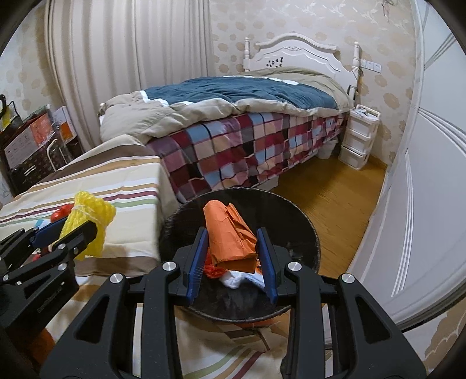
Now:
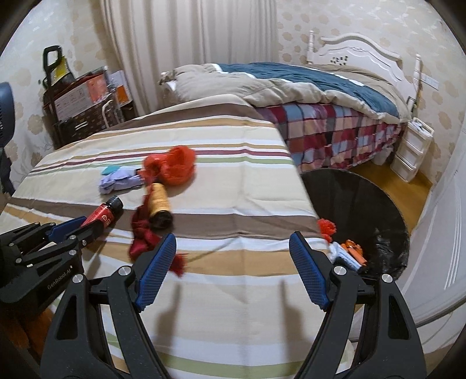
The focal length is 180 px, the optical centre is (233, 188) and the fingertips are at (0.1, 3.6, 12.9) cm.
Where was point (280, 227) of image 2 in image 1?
[122, 268]
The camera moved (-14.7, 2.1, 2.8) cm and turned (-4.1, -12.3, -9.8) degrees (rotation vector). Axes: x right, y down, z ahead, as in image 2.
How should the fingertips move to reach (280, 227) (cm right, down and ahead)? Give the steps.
Match in image 1: (122, 268)
Lens distortion: too large to triangulate
Estimated depth: about 16.3 cm
Right of the camera: about 4.4 cm
Down from the camera: about 3.7 cm
Offset = (right, down, depth) - fingertips = (4.4, 3.7, 16.3) - (0.1, 3.6, 12.9) = (4.3, 0.1, 3.4) cm
Would closing now pinch that exact spot? no
